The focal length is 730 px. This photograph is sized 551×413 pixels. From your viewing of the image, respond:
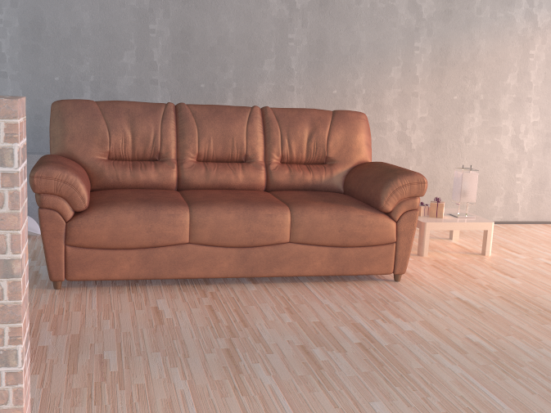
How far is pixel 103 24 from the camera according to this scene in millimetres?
5267

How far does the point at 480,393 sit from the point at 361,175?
2.03 meters

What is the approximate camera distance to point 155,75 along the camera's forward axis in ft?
17.8

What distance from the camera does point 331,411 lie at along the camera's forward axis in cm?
254

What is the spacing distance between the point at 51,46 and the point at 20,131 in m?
3.64

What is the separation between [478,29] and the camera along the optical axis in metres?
5.95

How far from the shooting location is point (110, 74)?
210 inches

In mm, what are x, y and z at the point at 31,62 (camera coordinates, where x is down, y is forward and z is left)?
(-1023, 5198, 1732)

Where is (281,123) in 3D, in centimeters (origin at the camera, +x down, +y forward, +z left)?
(-53, 470, -4)

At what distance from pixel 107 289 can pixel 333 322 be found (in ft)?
4.03

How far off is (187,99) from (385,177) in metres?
1.92

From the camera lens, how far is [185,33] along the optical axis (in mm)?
5411

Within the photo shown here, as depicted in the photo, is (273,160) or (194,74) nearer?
(273,160)

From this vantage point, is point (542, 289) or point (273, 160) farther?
point (273, 160)

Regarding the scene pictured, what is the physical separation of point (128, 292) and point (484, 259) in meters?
2.47

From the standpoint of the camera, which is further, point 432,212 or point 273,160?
point 432,212

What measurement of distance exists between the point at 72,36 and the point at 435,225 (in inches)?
114

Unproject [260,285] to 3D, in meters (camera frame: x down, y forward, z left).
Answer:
(0.44, 4.08, 0.08)

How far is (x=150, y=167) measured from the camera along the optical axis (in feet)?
14.5

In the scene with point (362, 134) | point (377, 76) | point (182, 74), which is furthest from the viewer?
point (377, 76)

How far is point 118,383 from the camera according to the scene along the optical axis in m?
2.69

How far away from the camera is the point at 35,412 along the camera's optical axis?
244 cm

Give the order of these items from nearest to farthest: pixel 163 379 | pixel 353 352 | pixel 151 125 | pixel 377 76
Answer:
1. pixel 163 379
2. pixel 353 352
3. pixel 151 125
4. pixel 377 76
